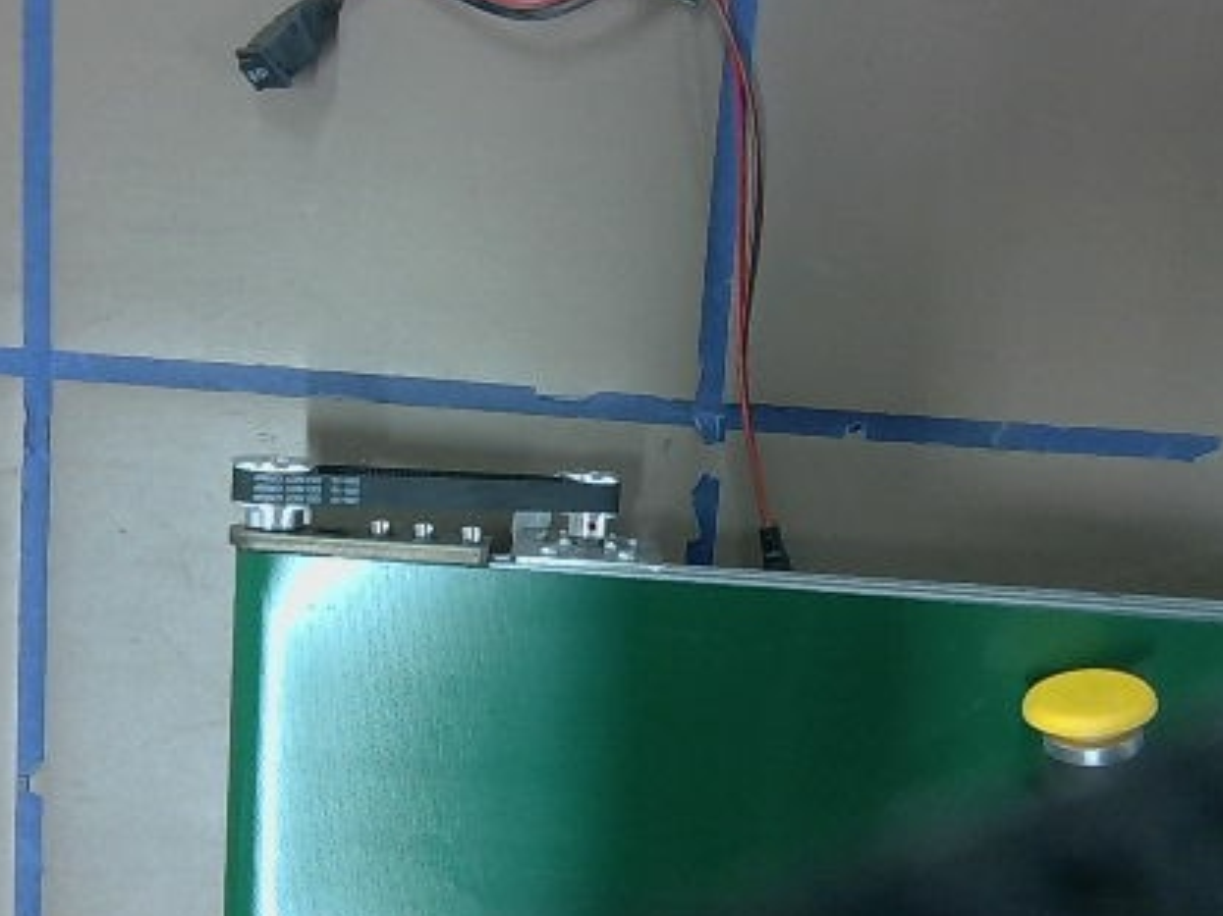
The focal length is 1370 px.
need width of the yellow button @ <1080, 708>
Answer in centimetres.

2.3 centimetres

